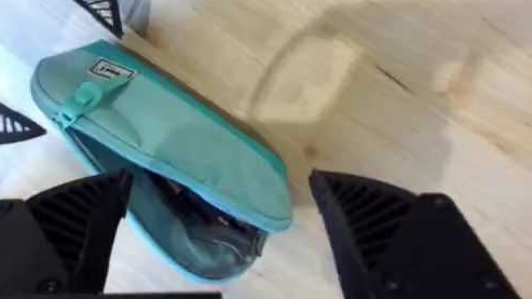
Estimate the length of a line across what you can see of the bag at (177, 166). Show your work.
Physical span ≈ 22.3 cm
Opposite edges: (63, 54), (261, 247)
Span in pixels = sqrt((261 - 63)^2 + (247 - 54)^2) = 277 px
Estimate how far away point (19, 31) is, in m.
0.38
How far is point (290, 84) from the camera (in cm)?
32.5
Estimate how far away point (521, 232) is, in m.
0.30
